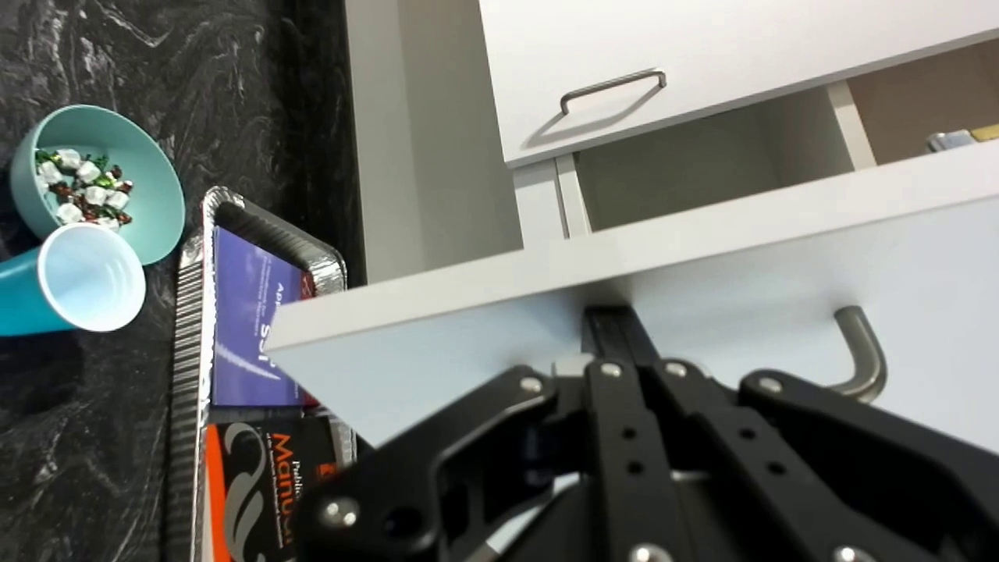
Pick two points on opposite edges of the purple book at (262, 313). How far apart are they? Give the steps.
Real size ≈ 22.4 cm
Opposite edges: (261, 406), (264, 251)
Size in pixels = √((264 − 261)² + (406 − 251)²) = 155 px
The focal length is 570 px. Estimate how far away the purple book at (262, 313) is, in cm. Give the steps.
Depth = focal length × real size ÷ size in pixels = 570 × 22.4 ÷ 155 = 82.4 cm
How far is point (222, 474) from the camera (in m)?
0.693
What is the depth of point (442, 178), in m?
1.031
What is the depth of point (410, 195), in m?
1.046
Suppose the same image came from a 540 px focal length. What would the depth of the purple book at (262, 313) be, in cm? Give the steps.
Depth = focal length × real size ÷ size in pixels = 540 × 22.4 ÷ 155 = 78.0 cm
